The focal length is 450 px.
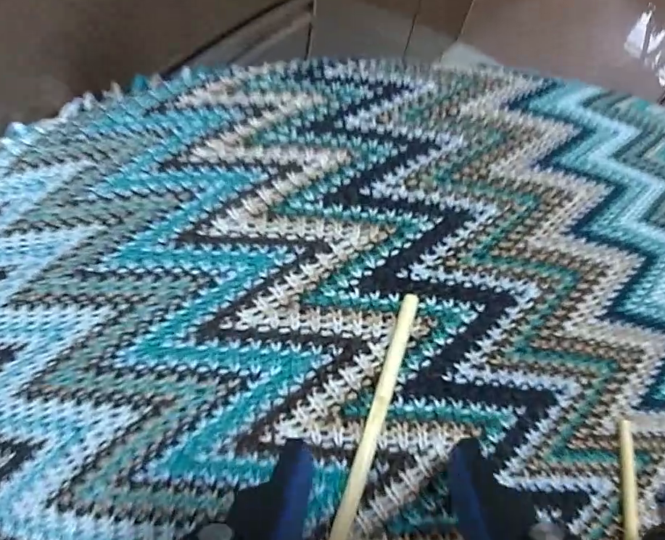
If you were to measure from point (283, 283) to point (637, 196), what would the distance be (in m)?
0.185

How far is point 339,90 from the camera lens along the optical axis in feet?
0.643

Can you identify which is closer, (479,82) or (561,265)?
(561,265)

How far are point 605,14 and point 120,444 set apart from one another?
3.119 feet

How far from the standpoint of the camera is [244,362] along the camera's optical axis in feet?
0.453

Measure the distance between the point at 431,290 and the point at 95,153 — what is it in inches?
6.03

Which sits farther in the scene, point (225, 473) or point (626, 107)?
point (626, 107)

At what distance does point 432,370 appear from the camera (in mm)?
142

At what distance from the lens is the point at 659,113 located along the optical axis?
23.2 cm

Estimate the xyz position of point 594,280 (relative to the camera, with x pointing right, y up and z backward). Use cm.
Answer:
(11.0, -0.1, -16.6)

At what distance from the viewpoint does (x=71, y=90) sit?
203mm

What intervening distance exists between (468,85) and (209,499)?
0.213 metres

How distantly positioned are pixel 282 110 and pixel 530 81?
13.8cm

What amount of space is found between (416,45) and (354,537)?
758mm

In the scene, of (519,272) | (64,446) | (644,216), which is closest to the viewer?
(64,446)

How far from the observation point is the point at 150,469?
12.0cm

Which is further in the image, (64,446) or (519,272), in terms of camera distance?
(519,272)

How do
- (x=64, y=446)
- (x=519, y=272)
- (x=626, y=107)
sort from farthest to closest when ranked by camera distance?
1. (x=626, y=107)
2. (x=519, y=272)
3. (x=64, y=446)

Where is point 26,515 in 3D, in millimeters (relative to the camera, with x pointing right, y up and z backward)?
(-107, -75, -106)

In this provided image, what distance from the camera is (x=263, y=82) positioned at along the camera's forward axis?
0.640ft

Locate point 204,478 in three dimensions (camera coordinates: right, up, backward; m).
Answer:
(-0.040, -0.061, -0.121)

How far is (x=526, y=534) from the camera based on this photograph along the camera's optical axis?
0.070 meters

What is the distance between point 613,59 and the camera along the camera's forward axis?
0.694m
